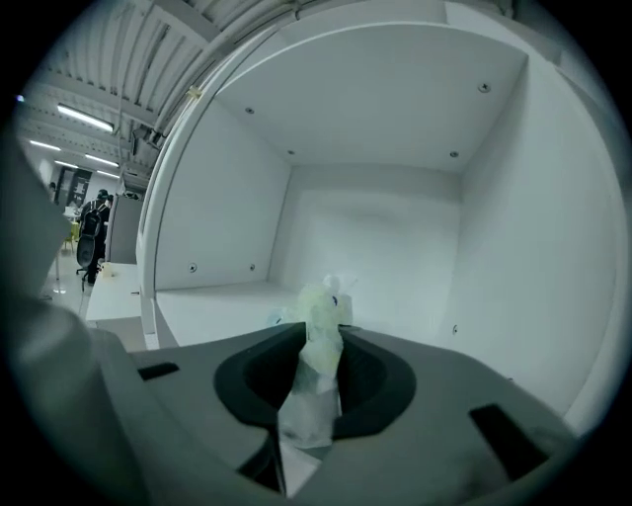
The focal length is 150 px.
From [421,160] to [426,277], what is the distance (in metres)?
0.212

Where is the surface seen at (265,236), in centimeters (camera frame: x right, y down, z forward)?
(-11.9, -3.3, 32.9)

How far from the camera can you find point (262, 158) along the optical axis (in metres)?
0.266

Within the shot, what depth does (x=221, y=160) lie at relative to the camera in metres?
0.196

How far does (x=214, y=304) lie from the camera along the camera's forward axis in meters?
0.171

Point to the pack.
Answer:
(318, 341)

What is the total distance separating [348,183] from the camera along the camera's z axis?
292 mm

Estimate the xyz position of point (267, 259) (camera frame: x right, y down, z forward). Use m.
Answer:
(-0.120, 0.020, 0.349)

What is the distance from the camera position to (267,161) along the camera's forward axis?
0.279 metres

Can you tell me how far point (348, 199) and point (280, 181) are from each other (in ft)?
0.546

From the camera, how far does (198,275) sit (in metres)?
0.205

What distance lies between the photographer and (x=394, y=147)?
0.692ft

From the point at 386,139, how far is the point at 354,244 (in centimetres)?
19.5

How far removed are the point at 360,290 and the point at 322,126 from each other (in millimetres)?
298

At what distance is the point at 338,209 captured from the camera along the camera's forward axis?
0.298 meters

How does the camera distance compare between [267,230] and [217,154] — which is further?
[267,230]

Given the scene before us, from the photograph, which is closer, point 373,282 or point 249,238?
point 373,282

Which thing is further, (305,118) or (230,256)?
(230,256)
